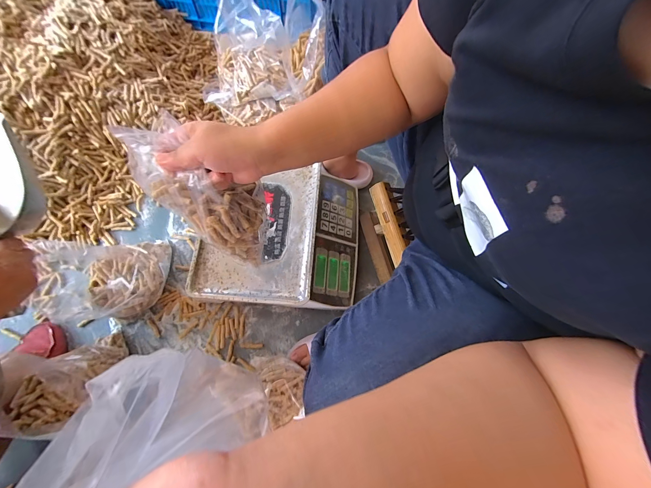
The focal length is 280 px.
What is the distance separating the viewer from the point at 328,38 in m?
0.428

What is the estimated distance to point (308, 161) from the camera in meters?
0.324

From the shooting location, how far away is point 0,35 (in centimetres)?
68.2

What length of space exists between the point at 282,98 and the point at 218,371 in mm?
632

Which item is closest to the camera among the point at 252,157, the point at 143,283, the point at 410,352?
the point at 410,352

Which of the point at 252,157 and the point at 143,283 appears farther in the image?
the point at 143,283

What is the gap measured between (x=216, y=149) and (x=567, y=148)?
10.61 inches

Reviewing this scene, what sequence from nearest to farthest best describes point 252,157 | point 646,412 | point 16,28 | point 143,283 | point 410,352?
point 646,412
point 410,352
point 252,157
point 143,283
point 16,28

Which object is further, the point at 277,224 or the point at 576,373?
the point at 277,224

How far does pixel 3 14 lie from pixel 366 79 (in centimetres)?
104.0

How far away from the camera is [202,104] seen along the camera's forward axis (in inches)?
30.86

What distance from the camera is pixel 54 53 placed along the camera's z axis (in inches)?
25.63

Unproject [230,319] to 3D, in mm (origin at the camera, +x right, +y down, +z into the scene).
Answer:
(-217, 173, 626)

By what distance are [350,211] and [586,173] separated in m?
0.550

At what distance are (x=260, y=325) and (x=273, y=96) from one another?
57.0 centimetres

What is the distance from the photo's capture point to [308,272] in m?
0.549

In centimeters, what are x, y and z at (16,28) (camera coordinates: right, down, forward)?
(-78.9, -55.1, 70.3)

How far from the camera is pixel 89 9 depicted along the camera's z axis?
71.7 cm

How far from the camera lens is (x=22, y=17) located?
28.41 inches

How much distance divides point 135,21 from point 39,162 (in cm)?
45.9

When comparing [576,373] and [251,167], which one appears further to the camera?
[251,167]

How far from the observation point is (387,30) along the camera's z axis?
36.6cm

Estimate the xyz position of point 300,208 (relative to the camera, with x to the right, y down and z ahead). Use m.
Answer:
(-0.055, -0.078, 0.602)
